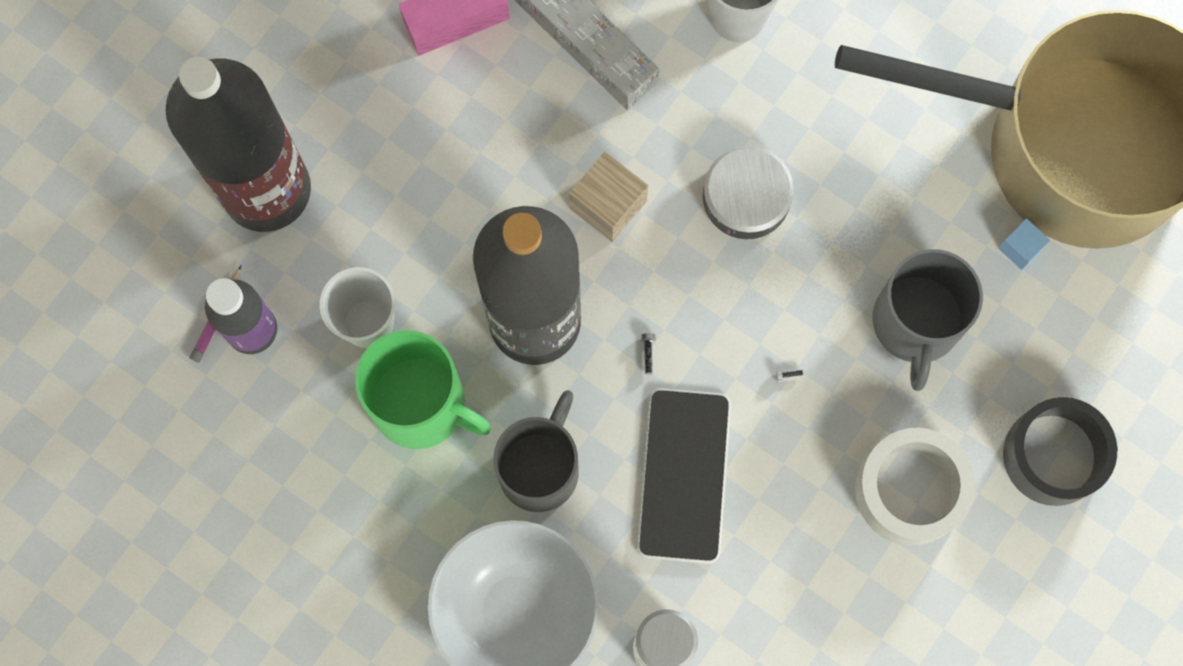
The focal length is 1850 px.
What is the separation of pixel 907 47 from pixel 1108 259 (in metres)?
0.283

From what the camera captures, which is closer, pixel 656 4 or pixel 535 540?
pixel 535 540

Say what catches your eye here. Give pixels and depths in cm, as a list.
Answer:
- bottle (238, 143): 154.6 cm
- mug (538, 460): 172.5 cm

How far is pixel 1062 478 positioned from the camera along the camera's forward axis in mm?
1724

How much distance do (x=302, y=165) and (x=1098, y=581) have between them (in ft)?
2.740

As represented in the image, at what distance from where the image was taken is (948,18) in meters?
1.824

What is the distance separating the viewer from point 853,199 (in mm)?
1784

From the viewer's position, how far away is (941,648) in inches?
66.54

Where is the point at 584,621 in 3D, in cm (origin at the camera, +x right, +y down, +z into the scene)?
(-0.6, 26.0, 166.6)

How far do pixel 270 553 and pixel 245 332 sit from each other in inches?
8.22

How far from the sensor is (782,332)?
175.5 cm

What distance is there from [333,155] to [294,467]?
0.307 meters

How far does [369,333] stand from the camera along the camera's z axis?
5.748 feet

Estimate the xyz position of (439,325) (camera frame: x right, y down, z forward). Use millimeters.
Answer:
(-144, -7, 1758)

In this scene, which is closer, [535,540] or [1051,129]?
[535,540]

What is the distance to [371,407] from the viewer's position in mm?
1711

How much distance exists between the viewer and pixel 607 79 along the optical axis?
1.773 meters
